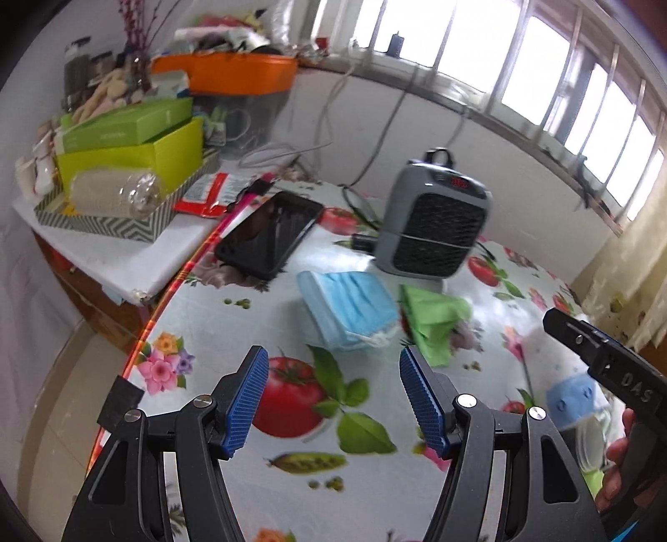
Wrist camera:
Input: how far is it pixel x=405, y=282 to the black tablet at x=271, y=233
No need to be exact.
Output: About 17 centimetres
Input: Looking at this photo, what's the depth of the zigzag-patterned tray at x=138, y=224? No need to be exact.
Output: About 23 centimetres
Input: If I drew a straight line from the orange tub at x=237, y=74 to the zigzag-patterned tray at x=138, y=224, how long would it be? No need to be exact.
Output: About 28 centimetres
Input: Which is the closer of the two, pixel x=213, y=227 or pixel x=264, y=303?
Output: Pixel x=264, y=303
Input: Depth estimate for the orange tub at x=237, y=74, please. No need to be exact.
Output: About 29 centimetres
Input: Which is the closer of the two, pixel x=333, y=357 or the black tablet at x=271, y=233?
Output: Pixel x=333, y=357
